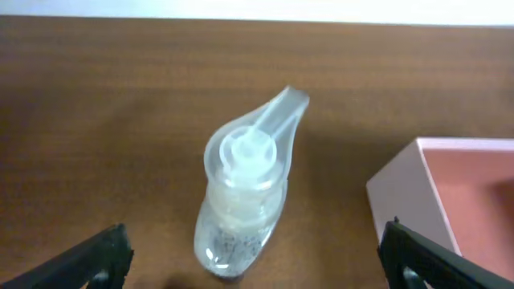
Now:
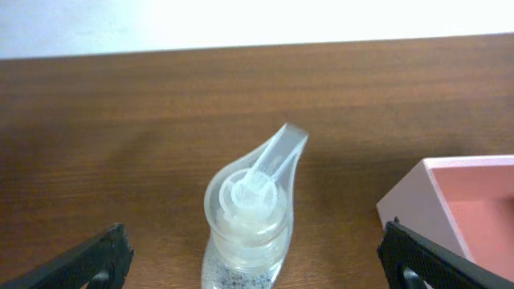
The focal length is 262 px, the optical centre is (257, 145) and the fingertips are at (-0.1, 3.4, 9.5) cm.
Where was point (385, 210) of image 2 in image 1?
[373, 190]
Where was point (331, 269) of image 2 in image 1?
[317, 241]
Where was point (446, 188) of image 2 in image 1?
[436, 170]
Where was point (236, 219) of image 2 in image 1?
[235, 173]
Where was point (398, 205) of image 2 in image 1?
[388, 186]
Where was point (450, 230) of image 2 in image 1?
[439, 215]
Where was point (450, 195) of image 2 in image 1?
[439, 178]
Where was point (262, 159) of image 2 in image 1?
[263, 119]
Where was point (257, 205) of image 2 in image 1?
[257, 160]
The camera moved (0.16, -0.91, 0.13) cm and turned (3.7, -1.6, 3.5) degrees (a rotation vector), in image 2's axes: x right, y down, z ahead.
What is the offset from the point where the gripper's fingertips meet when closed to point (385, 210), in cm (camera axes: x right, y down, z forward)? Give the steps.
Match in image 1: (373, 190)
Lens distortion: small
Corrected for the turn = (373, 190) rotated by (-3.7, 1.6, -3.5) degrees = (387, 201)
Parallax in y = 201 - 210 = -9 px, too small to triangulate
Estimated depth ≈ 25.5 cm
Right of the camera = (x - centre x) * depth / focal length = (385 - 257) * 25.5 / 262 = 12.5 cm
Down from the camera = (y - centre y) * depth / focal length = (210 - 145) * 25.5 / 262 = 6.3 cm
From the fingertips = (right, down, depth) - fingertips = (12.5, 6.3, 25.5) - (-0.1, 3.4, 9.5) = (12.6, 2.9, 16.0) cm
Would closing now pinch that exact spot? no
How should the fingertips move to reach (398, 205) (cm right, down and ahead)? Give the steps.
Match in image 1: (388, 186)
Lens distortion: small
Corrected for the turn = (388, 186) rotated by (-3.7, 1.6, -3.5) degrees = (402, 196)
Parallax in y = 196 - 205 = -9 px, too small to triangulate
Estimated depth ≈ 23.1 cm
Right of the camera ≈ 12.6 cm
Down from the camera ≈ 5.4 cm
From the fingertips = (right, down, depth) - fingertips = (12.6, 5.4, 23.1) - (-0.1, 3.4, 9.5) = (12.7, 2.0, 13.6) cm
Would closing now pinch that exact spot? no
